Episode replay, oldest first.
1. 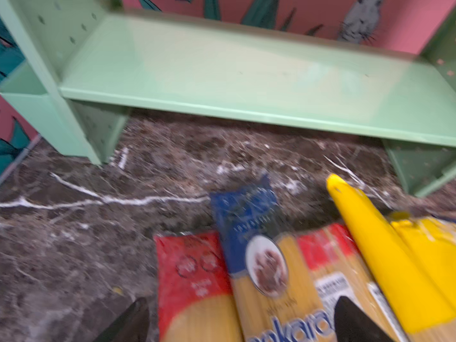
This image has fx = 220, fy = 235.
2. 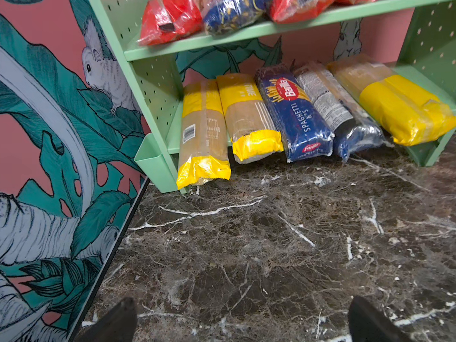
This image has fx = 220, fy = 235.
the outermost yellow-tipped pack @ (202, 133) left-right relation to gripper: left
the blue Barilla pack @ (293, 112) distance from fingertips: 290 mm
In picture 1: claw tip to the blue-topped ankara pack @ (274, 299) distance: 115 mm
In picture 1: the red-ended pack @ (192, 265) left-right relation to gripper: left
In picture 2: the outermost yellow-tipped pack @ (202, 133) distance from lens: 344 mm
